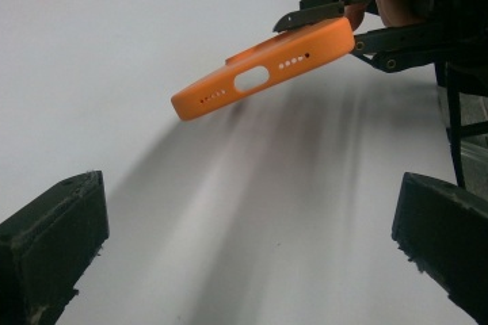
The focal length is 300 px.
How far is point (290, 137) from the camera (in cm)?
24.9
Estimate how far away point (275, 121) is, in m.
0.26
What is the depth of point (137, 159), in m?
0.21
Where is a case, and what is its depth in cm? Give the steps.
Position in the image: (265, 67)
Edges: (173, 103), (349, 29)
Size in pixels = sqrt((349 - 173)**2 + (103 - 29)**2) = 191 px
Actual size ~ 6.6 cm
Distance from the camera = focal length * actual size / size in pixels = 300 * 6.6 / 191 = 10.4 cm
